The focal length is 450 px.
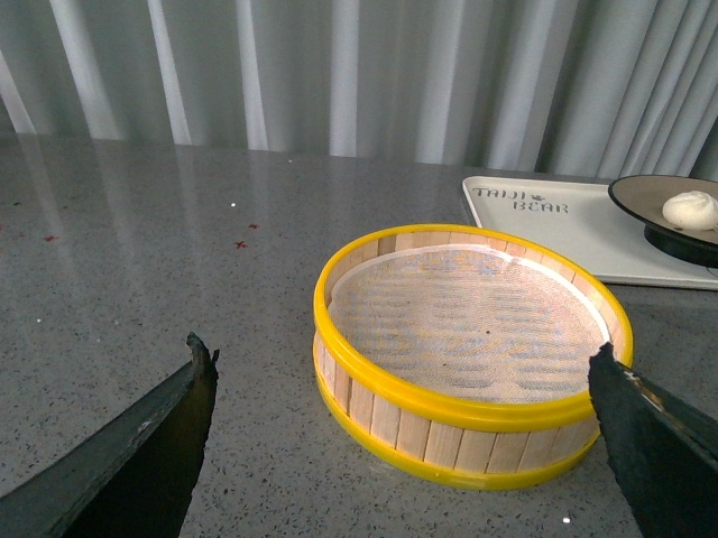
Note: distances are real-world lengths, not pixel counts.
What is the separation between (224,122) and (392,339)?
61.6 centimetres

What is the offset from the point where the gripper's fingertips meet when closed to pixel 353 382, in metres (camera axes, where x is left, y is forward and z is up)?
(0.012, 0.166, -0.043)

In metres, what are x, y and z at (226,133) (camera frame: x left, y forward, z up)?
(0.238, 0.800, 0.254)

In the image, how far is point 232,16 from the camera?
2.230ft

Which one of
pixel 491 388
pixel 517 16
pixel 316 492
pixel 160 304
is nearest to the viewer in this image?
pixel 316 492

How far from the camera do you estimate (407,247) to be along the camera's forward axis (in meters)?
0.410

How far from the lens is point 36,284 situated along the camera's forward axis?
42.0 centimetres

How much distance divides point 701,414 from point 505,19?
2.376ft

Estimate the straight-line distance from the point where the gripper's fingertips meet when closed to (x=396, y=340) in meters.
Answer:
0.233

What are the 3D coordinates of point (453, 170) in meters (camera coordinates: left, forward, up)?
(-0.158, 0.742, 0.174)

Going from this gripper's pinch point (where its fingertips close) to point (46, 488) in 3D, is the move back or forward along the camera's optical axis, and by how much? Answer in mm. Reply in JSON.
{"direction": "back", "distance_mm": 41}

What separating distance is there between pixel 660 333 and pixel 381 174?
445mm

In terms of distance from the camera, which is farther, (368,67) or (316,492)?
(368,67)

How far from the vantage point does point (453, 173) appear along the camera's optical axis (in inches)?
28.82

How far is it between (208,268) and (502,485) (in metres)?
0.333

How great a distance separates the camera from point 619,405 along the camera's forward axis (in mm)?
88

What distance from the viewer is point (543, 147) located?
30.16 inches

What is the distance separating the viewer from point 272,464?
27.2cm

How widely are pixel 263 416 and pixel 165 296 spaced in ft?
0.573

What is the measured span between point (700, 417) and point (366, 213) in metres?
0.519

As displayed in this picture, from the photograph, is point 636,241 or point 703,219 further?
point 636,241

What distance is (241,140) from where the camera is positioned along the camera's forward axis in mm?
801

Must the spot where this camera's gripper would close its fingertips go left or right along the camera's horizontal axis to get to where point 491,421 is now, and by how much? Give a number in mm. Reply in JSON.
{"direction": "right", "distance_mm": 61}

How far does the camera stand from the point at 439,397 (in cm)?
24.1

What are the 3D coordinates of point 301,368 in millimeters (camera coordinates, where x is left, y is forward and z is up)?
(44, 343, -71)

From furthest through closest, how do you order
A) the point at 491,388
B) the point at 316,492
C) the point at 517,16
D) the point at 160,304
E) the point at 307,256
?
the point at 517,16 → the point at 307,256 → the point at 160,304 → the point at 491,388 → the point at 316,492
